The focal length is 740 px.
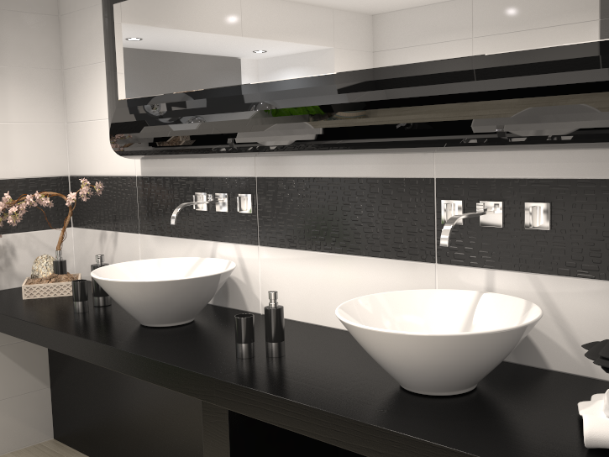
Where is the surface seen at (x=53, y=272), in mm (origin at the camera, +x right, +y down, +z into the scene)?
(-1229, 216, 3671)

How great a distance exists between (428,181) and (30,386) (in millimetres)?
2586

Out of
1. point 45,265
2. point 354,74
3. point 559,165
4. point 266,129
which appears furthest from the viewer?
point 45,265

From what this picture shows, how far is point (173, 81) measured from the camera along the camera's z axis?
2.86 meters

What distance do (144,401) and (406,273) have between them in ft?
4.95

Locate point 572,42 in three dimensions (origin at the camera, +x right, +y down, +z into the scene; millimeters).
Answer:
(637, -442, 1753)

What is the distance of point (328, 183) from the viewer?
8.87ft

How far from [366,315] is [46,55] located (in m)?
2.56

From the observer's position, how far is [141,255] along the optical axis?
3608 millimetres

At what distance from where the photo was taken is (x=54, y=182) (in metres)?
3.96

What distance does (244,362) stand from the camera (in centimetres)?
235

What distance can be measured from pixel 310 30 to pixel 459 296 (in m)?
0.95

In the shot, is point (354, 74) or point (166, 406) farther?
point (166, 406)

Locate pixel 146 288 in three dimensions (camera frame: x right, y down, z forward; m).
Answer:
(-0.57, 0.22, 2.68)

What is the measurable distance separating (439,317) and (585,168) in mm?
608

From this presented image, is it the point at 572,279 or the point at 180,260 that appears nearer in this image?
the point at 572,279

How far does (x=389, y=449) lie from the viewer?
1756 millimetres

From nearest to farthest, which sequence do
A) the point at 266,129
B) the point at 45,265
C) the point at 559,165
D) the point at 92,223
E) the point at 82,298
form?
the point at 559,165, the point at 266,129, the point at 82,298, the point at 45,265, the point at 92,223

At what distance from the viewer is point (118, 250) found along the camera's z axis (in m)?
3.75

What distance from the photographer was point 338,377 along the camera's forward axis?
7.09 feet

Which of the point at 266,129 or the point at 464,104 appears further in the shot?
the point at 266,129

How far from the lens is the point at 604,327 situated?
204 centimetres

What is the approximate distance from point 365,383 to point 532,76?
941mm
